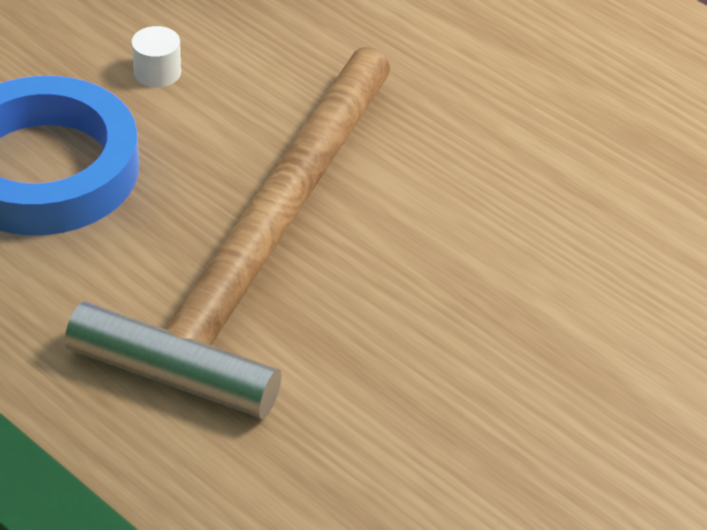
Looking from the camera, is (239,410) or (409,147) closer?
(239,410)

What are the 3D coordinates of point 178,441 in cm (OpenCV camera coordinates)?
(-8.7, 8.8, 90.4)

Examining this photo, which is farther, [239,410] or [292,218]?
[292,218]

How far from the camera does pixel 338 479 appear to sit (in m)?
0.891

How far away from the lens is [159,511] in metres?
0.874

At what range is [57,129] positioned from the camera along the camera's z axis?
3.493ft

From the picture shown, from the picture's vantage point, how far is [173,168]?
1.045 m

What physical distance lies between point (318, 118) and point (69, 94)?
0.478 feet

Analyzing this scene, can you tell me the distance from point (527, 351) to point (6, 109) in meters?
0.335

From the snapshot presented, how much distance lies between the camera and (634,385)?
94.1 centimetres

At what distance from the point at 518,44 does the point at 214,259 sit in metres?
0.282

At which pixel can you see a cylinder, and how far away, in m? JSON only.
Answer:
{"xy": [156, 56], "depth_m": 1.078}

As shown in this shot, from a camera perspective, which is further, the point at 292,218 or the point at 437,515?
the point at 292,218

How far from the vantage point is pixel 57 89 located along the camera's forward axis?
1.053m

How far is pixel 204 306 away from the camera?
93.5 centimetres

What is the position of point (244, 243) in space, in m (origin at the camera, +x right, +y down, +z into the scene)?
(-0.058, -0.012, 0.968)

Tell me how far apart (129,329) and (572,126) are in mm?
315

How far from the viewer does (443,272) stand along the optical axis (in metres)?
0.994
